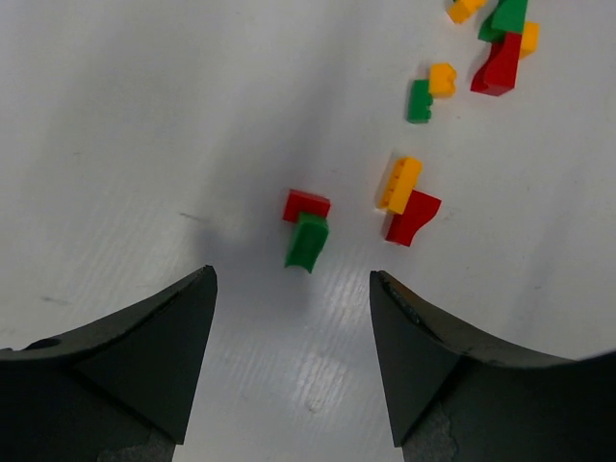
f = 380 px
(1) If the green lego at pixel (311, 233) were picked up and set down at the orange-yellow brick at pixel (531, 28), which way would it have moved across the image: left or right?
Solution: right
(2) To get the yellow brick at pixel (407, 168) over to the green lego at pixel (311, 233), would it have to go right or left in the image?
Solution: left
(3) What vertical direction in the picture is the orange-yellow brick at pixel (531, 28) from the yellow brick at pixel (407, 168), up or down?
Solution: up
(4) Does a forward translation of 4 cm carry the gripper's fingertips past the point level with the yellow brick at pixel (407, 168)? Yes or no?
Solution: No.
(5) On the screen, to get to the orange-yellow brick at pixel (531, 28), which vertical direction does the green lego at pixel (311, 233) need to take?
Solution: up
